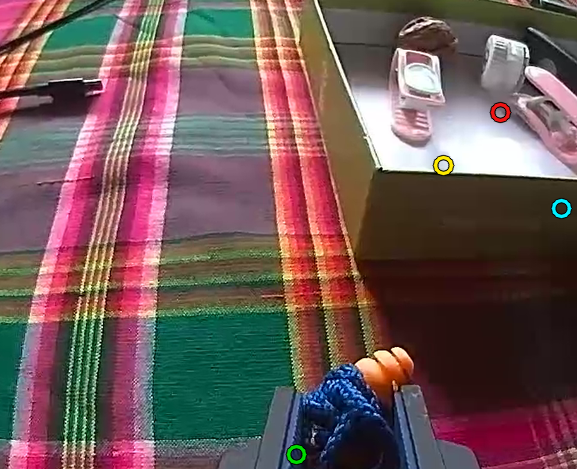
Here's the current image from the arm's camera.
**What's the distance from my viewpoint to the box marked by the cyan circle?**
Looking through the camera, the box marked by the cyan circle is about 15 cm away.

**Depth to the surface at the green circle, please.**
The depth at the surface at the green circle is 10 cm.

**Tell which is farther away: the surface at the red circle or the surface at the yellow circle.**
When the surface at the red circle and the surface at the yellow circle are compared by camera distance, the farther is the surface at the red circle.

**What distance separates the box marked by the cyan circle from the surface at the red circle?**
From the box marked by the cyan circle to the surface at the red circle it is 9 cm.

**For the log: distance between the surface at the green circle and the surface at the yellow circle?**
distance from the surface at the green circle to the surface at the yellow circle is roughly 13 cm

